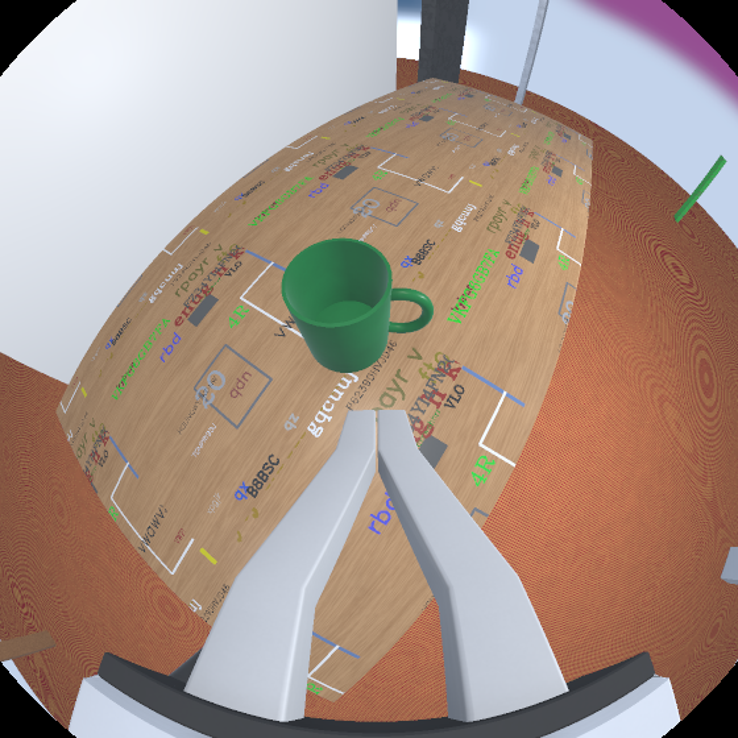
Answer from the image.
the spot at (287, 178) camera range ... 39 cm.
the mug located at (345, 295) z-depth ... 29 cm.
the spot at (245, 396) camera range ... 28 cm.
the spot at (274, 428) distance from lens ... 26 cm.
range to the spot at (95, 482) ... 24 cm.
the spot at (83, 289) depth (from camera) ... 34 cm.
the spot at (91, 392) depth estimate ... 28 cm.
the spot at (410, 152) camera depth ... 41 cm.
